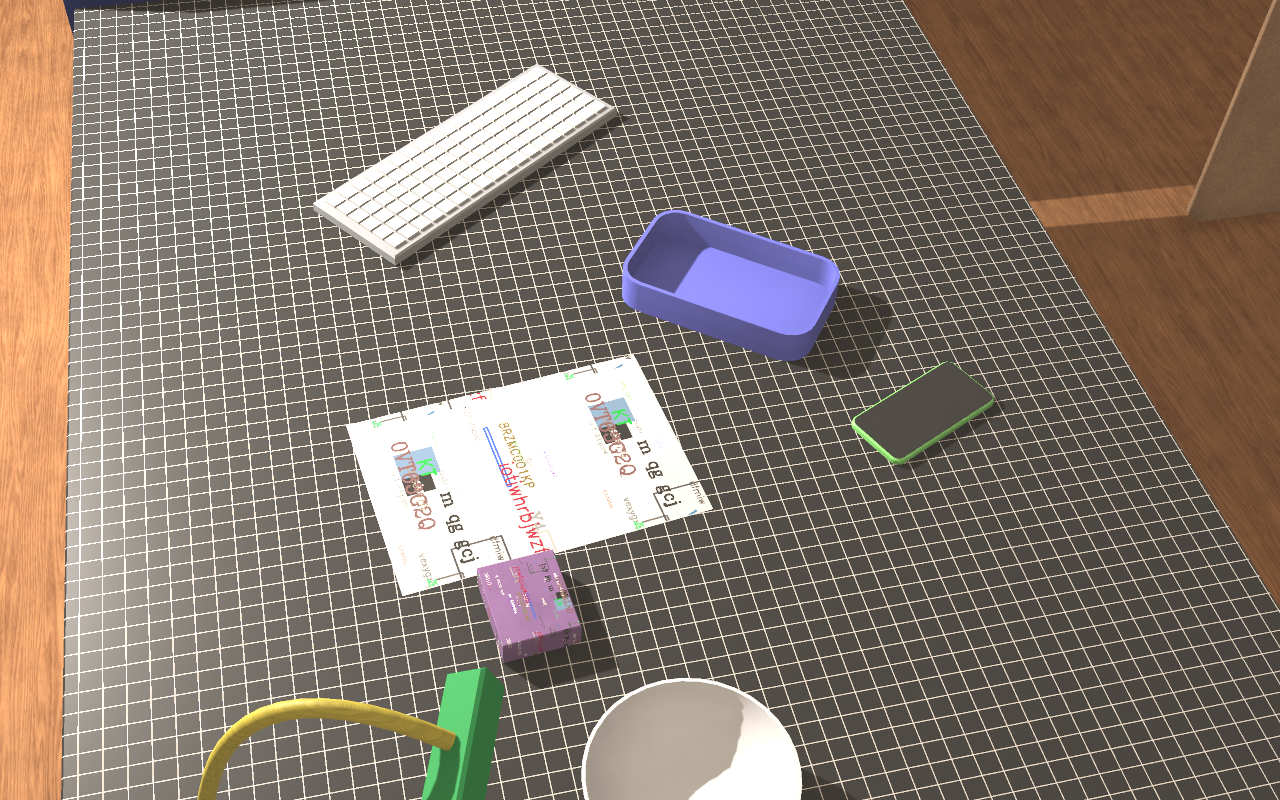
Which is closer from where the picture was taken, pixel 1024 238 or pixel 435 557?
pixel 435 557

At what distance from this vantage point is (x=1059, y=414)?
1498 millimetres

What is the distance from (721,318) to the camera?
152.5cm

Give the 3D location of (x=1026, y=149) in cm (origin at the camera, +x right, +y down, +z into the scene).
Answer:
(70.9, -45.9, 275.0)

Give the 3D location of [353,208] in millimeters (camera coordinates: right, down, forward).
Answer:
(-312, -209, 1633)

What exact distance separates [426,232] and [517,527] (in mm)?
401

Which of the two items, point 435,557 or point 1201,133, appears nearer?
point 435,557

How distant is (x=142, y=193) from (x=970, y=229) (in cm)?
92.2

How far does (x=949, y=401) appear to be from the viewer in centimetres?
149.2

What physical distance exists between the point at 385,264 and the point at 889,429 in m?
0.561

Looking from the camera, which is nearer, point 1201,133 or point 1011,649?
point 1011,649

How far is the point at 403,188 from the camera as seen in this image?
1659 mm

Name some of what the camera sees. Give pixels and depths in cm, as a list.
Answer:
- phone [922,412]: 148.1 cm
- keyboard [463,163]: 169.2 cm

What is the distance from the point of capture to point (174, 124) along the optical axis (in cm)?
174.3

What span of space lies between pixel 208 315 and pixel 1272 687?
1.072 m

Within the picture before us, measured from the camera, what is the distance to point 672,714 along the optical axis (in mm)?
1226

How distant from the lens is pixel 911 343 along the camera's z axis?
1556 millimetres

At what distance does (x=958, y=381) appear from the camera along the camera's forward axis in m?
1.511
